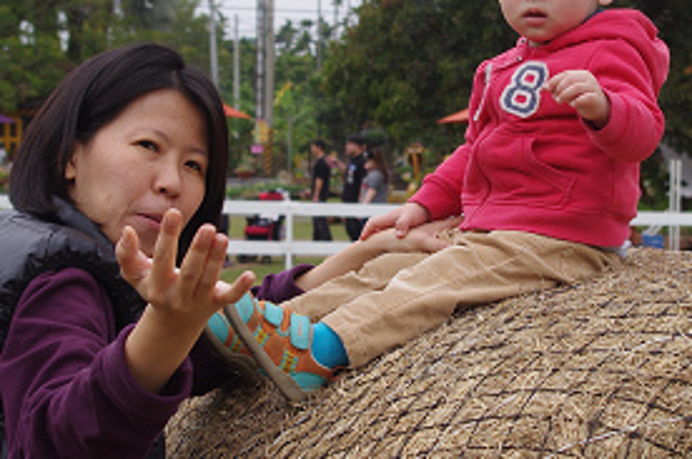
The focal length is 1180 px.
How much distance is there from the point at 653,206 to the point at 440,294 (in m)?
25.5

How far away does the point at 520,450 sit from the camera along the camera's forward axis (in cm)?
205

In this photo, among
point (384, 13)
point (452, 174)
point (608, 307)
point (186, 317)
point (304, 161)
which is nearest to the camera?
point (186, 317)

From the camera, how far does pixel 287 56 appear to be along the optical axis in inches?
3031

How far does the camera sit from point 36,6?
131 ft

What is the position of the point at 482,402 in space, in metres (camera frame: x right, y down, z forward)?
(0.26, 0.33, 2.23)

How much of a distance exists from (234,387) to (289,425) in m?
0.46

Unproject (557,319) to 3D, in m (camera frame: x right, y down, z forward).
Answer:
(0.47, 0.20, 2.59)

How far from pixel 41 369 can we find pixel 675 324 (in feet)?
4.08

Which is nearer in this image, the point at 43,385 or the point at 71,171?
the point at 43,385

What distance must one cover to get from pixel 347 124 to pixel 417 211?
1909 inches

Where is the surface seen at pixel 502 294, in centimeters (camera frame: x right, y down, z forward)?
(39, 16, 291)

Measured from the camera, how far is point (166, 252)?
5.76 feet

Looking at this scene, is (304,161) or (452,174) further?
(304,161)

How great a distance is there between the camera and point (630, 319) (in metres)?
2.46

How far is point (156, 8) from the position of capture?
49.9 metres

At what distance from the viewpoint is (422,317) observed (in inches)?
112

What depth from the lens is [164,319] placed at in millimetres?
1802

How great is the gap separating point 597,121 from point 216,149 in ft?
2.99

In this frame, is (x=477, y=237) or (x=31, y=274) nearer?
(x=31, y=274)

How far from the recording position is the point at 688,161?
1289 inches

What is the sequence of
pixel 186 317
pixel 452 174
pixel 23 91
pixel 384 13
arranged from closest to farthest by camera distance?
pixel 186 317 < pixel 452 174 < pixel 384 13 < pixel 23 91

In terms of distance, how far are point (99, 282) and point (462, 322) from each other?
3.08 feet
